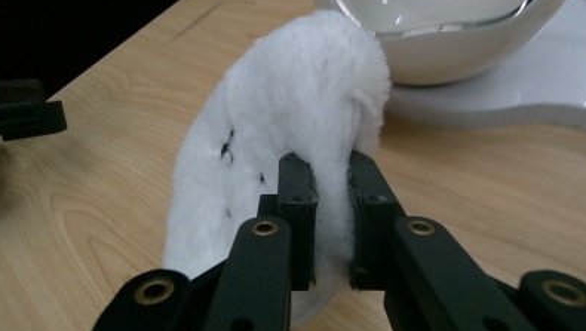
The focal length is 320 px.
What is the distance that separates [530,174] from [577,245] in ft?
0.131

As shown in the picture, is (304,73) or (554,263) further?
(554,263)

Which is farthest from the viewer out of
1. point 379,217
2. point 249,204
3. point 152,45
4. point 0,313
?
point 152,45

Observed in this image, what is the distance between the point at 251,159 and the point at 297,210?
47mm

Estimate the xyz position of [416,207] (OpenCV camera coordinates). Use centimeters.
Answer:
(6.7, 2.2, 17.4)

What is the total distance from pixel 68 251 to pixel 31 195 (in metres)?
0.083

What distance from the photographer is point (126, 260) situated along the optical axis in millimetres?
202

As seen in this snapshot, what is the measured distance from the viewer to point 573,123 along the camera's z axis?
175 mm

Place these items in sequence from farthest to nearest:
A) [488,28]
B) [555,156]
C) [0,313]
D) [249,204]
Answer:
[0,313] → [555,156] → [488,28] → [249,204]

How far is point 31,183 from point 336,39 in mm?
295

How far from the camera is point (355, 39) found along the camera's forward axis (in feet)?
0.329

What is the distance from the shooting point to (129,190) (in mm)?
237

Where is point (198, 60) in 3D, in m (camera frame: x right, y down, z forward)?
(-0.095, -0.105, 0.321)

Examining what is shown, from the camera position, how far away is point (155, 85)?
314mm

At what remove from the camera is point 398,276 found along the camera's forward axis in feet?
0.240

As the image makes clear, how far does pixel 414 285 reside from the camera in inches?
2.41

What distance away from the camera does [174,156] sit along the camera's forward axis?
0.807ft

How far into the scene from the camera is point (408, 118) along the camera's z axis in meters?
0.209

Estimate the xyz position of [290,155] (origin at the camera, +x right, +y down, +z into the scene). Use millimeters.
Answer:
(-1, -3, 97)

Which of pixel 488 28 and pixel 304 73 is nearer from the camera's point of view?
pixel 304 73

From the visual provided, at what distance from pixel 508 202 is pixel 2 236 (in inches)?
13.29

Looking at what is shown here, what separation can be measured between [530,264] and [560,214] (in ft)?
0.103
